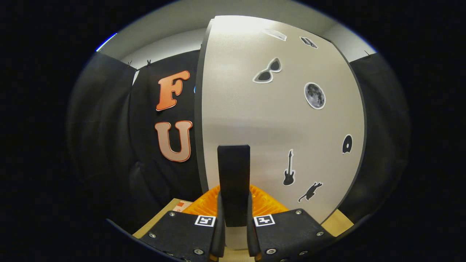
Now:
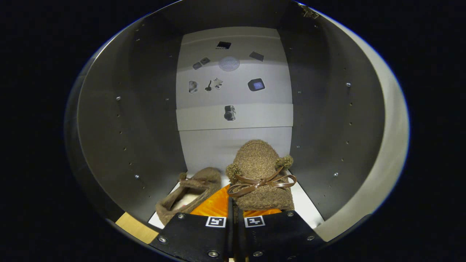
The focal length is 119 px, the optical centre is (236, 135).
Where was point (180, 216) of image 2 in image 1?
on the gripper
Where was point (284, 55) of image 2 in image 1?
hidden
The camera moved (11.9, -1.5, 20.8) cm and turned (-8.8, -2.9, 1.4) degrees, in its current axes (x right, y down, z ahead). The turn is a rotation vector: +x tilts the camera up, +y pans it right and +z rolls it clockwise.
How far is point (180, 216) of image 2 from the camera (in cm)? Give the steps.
Same point in image 1: it moves with the camera, so can't triangulate
Depth by eye ≈ 6.0 cm
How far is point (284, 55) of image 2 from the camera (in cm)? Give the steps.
Same point in image 1: hidden, so can't triangulate
Depth by eye ≈ 26.9 cm
